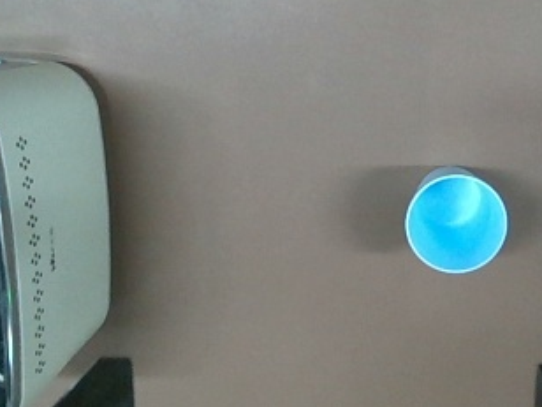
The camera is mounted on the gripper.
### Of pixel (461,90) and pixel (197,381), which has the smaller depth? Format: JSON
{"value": "pixel (461,90)"}

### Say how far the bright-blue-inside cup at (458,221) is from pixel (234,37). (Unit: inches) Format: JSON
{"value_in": 9.7}

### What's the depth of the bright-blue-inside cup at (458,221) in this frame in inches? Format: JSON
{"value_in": 22.6}

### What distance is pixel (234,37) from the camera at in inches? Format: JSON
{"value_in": 22.9}

